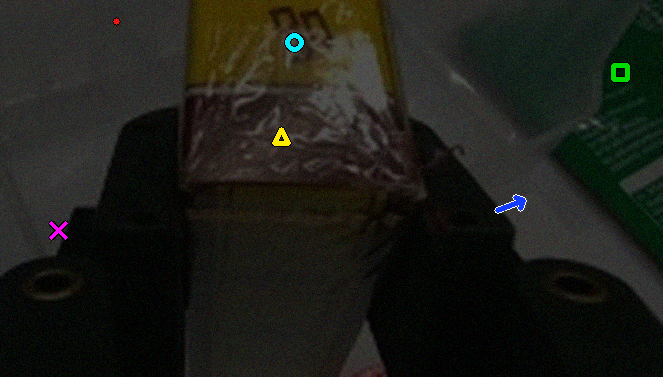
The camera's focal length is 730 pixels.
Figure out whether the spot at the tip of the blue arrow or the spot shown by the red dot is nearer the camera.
spot shown by the red dot
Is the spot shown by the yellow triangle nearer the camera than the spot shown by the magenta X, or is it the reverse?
spot shown by the yellow triangle
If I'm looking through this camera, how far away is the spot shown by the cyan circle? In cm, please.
8
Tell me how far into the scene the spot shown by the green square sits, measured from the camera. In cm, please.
39
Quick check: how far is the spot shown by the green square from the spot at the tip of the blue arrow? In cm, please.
10
